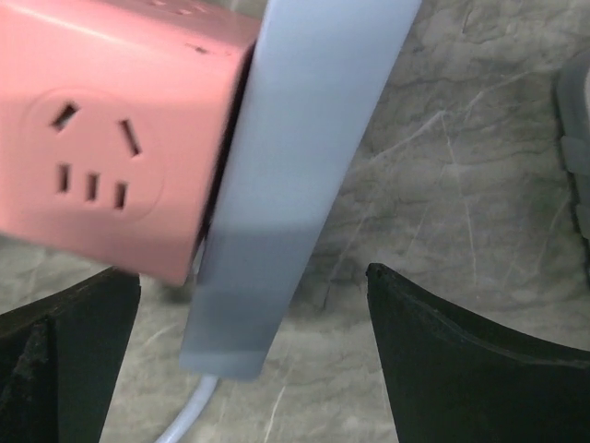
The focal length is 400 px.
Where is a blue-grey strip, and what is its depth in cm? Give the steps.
Pixel: (293, 184)
Opposite edges: (231, 152), (334, 197)
Span in pixels = √((334 - 231)² + (197 - 152)²) = 112 px
Real span ≈ 2.6 cm
Depth = focal length · real span / span in pixels = 400 · 2.6 / 112 = 9.3 cm
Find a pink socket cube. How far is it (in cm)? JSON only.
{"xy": [82, 120], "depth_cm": 7.9}
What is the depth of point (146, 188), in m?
0.086
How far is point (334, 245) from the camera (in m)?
0.159
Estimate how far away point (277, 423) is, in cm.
18.0
